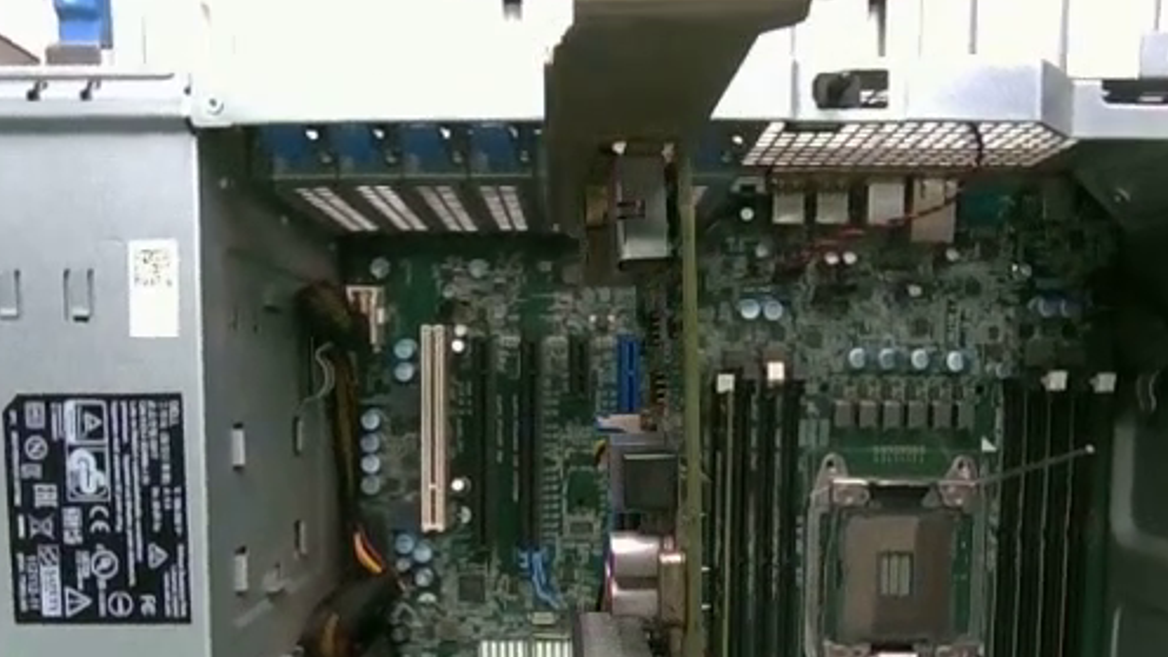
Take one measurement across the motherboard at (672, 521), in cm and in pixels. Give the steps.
Physical size ≈ 31.5 cm
Edge pixels: (368, 521), (1100, 521)
Size in the image = 1100 − 368 = 732 px
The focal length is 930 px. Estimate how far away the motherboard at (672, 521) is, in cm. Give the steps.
Distance = focal length × physical size / size in the image = 930 × 31.5 / 732 = 40.0 cm
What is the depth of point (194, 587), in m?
0.257
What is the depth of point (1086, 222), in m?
0.388
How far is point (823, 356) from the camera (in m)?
0.394
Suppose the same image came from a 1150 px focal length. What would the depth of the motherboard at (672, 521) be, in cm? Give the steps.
Distance = focal length × physical size / size in the image = 1150 × 31.5 / 732 = 49.5 cm
